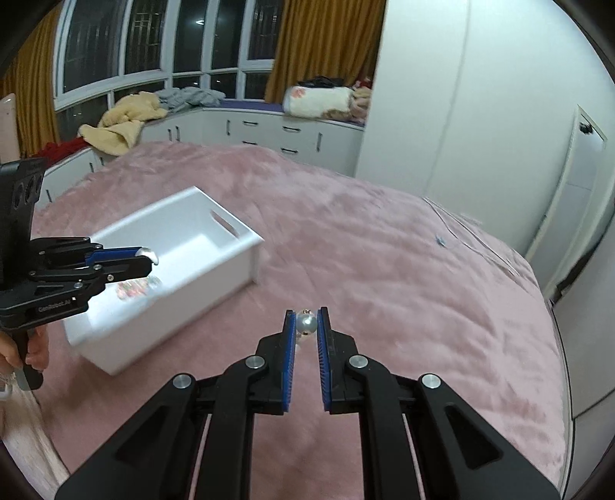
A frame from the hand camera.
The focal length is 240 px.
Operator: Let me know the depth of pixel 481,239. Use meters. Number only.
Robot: 0.566
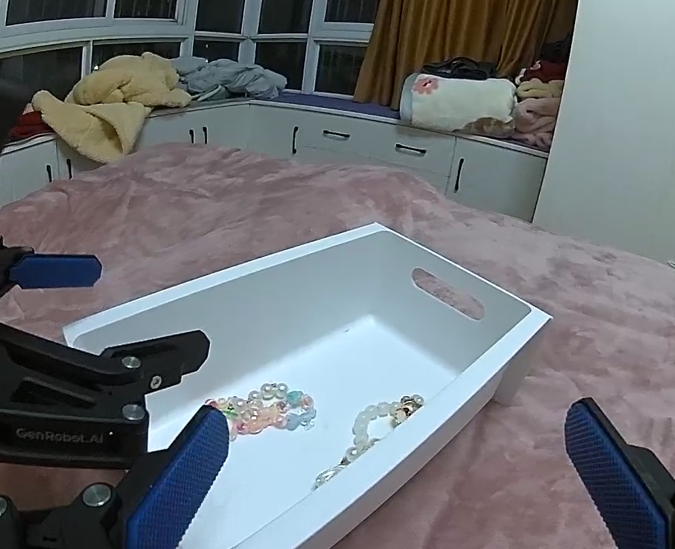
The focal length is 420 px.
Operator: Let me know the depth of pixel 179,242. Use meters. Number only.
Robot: 0.545
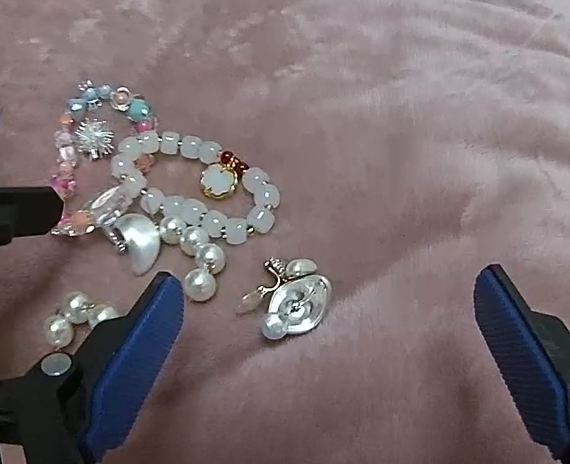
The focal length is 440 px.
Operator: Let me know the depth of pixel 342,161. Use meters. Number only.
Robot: 0.182
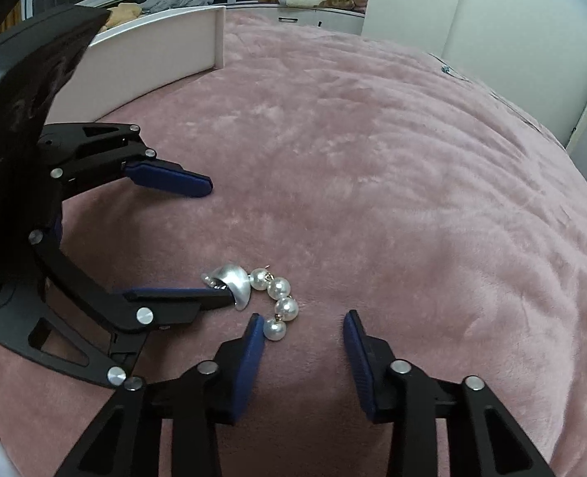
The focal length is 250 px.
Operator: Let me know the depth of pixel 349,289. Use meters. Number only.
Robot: 0.123
